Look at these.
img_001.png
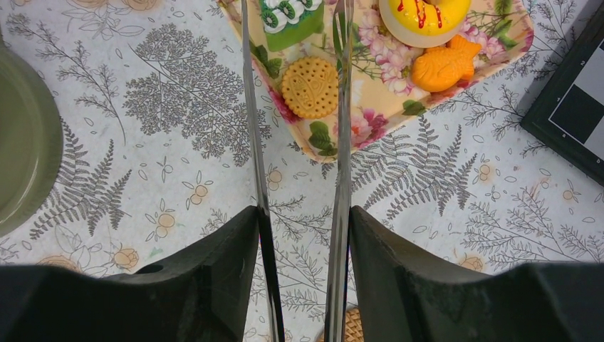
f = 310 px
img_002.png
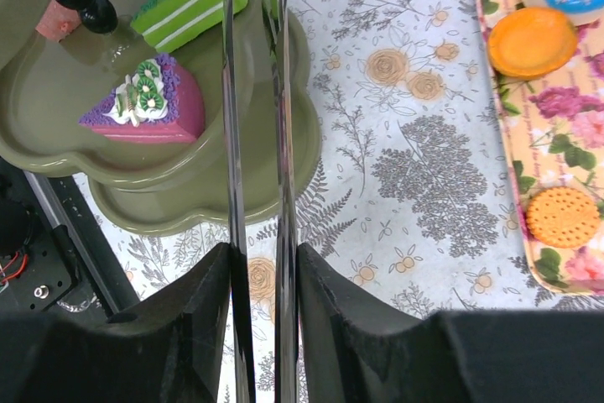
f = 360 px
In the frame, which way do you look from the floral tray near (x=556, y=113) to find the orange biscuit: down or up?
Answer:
Down
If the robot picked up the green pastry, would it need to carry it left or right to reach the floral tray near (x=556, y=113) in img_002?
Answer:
Right
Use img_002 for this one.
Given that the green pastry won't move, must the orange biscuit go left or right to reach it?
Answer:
Left
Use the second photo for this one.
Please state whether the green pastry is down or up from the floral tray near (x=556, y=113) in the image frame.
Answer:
Up
